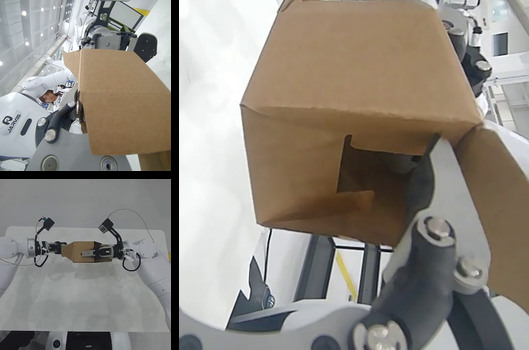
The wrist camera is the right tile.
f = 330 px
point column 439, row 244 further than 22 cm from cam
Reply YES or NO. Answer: NO
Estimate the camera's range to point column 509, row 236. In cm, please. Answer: 12.5 cm
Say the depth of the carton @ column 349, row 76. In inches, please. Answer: 4.8 in
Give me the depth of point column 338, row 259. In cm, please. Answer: 281.1 cm
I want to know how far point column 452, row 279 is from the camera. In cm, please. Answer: 8.7 cm
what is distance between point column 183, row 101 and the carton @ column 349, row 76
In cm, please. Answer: 30.1 cm
